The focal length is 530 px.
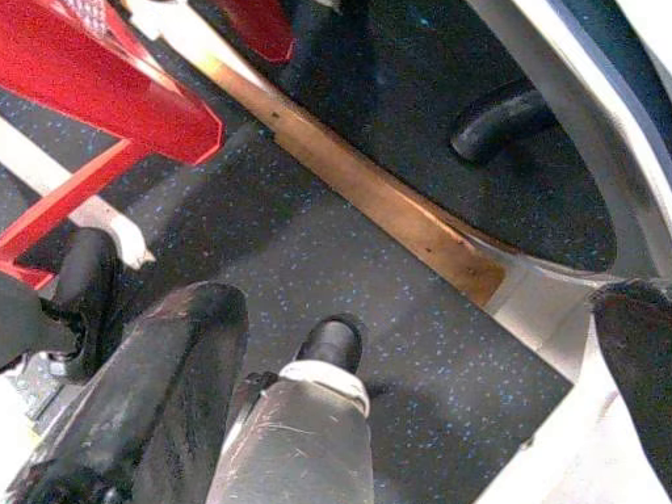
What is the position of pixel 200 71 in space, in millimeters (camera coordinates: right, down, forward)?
(-185, -246, 726)

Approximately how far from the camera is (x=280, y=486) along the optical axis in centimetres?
16.4

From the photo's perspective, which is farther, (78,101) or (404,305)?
(404,305)

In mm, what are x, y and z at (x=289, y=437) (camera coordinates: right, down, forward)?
(-18, 72, 202)

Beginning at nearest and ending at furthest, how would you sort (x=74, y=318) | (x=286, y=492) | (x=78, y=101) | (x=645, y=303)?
(x=645, y=303), (x=286, y=492), (x=78, y=101), (x=74, y=318)

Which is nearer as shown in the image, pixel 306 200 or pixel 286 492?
pixel 286 492

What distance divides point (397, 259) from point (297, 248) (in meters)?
0.126

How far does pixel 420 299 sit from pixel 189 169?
34.0cm

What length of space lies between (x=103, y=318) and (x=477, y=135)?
51.0 cm

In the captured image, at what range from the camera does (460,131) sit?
0.594m

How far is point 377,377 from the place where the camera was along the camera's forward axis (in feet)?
2.137

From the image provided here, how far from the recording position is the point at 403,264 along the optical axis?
659mm

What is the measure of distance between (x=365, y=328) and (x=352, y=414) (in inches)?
15.65

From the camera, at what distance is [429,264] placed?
0.705 meters

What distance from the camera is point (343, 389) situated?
0.998 ft

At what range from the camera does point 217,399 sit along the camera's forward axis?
79 mm

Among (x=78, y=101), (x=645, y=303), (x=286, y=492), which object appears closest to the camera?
(x=645, y=303)

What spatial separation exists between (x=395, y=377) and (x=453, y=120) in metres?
0.312

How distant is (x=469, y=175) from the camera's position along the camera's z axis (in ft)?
1.960

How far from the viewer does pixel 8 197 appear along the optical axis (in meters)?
0.747

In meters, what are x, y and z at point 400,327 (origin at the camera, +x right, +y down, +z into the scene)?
(0.080, 0.093, 0.653)

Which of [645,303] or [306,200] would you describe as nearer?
[645,303]

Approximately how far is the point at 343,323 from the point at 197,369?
58.5 centimetres
